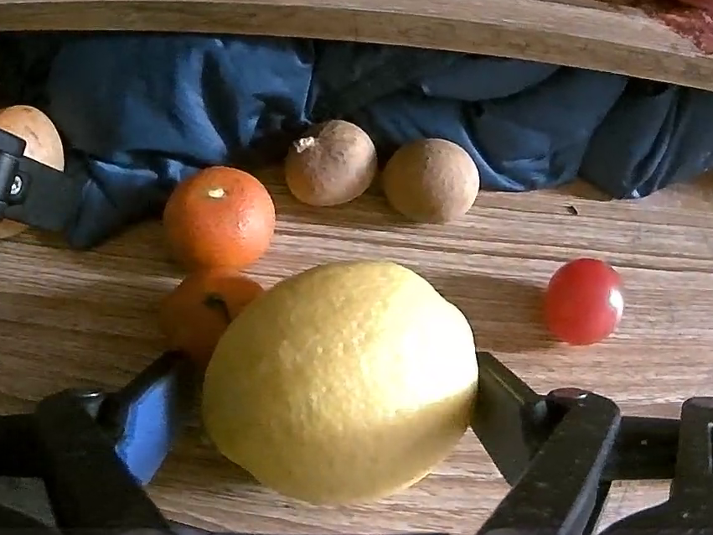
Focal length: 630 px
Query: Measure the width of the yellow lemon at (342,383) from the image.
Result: 5.1 centimeters
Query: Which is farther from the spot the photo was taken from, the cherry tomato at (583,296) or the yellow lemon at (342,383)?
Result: the cherry tomato
